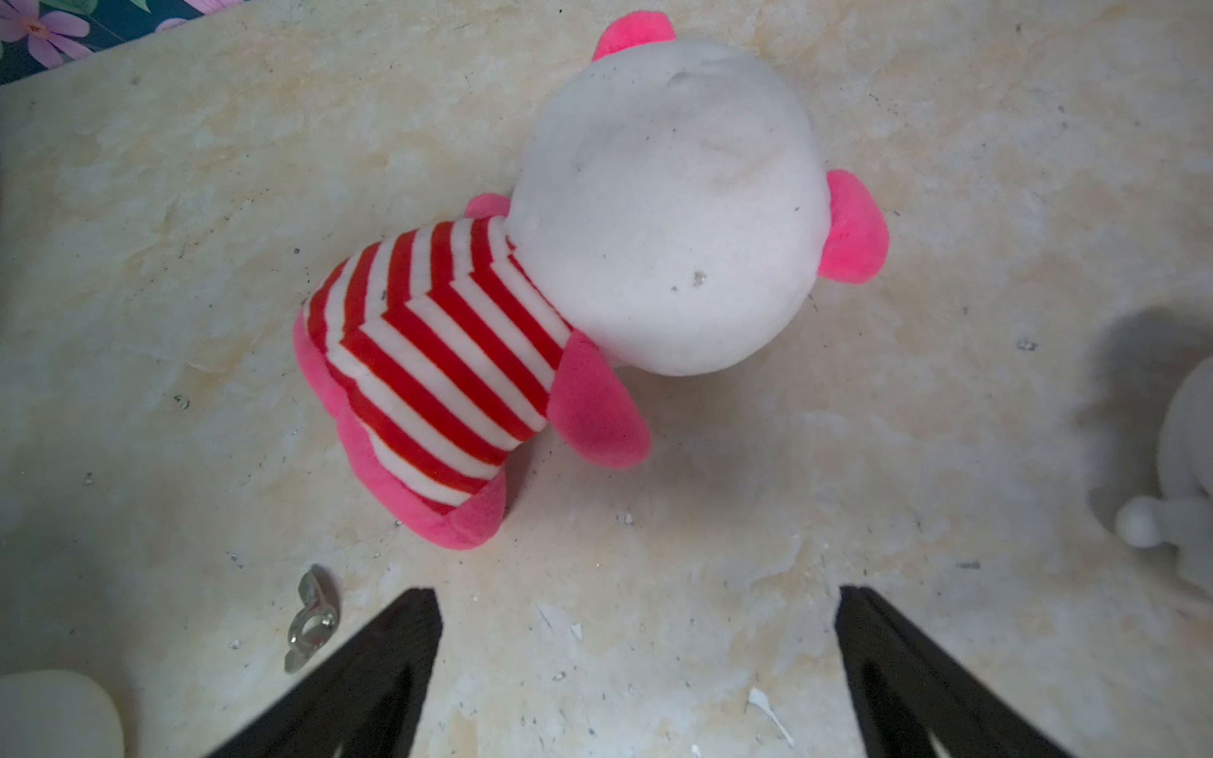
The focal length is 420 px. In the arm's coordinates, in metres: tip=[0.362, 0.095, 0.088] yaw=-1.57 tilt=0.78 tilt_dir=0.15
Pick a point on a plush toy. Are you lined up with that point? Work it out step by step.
Plush toy: at (671, 227)
Going straight down, the gripper lands at: (652, 570)
Error right in the image ≈ 0.012 m
Error up in the image ≈ 0.091 m
Image right, in the arm's axes = (cos(yaw), sin(yaw)) = (cos(-1.57), sin(-1.57)) = (0.001, -1.000)
Image up, in the arm's axes = (-sin(yaw), cos(yaw)) = (1.000, 0.001)
Move = error right * image right + error up * image up = 0.012 * (0.001, -1.000) + 0.091 * (1.000, 0.001) = (0.091, -0.012) m
New position = tip + move = (0.362, 0.095) + (0.091, -0.012) = (0.453, 0.083) m
Distance to move = sqrt(0.091^2 + (-0.012)^2) = 0.092 m
Lined up (within 0.02 m)? 0.092 >= 0.02, so no
